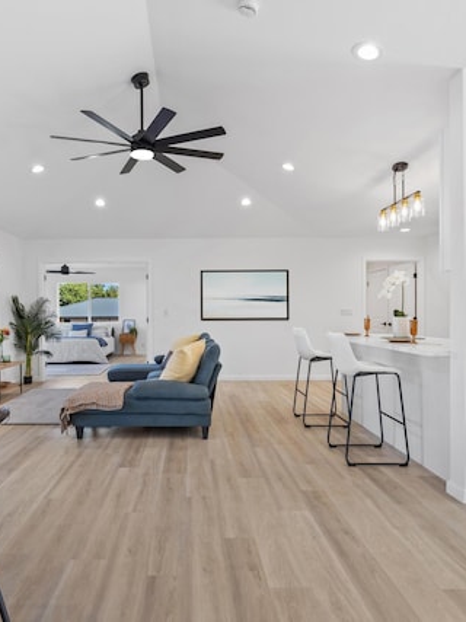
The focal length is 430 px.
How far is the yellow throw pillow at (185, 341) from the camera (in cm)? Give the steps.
Edge pixels: (171, 347), (200, 334)
True size ≈ 40.0 cm
Apparent size = sqrt((200 - 171)^2 + (347 - 334)^2) = 32 px
Depth = focal length * true size / apparent size = 430 * 40.0 / 32 = 537.5 cm
